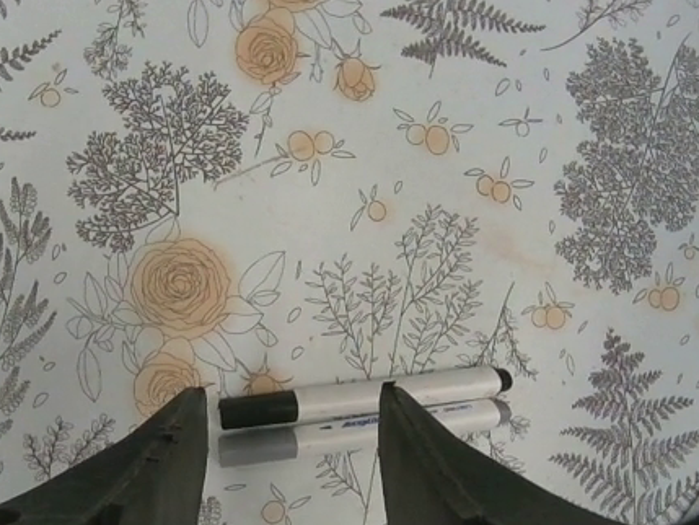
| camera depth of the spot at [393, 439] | 12 centimetres. |
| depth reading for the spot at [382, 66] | 29 centimetres. |
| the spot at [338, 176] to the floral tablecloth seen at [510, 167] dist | 8 centimetres. |
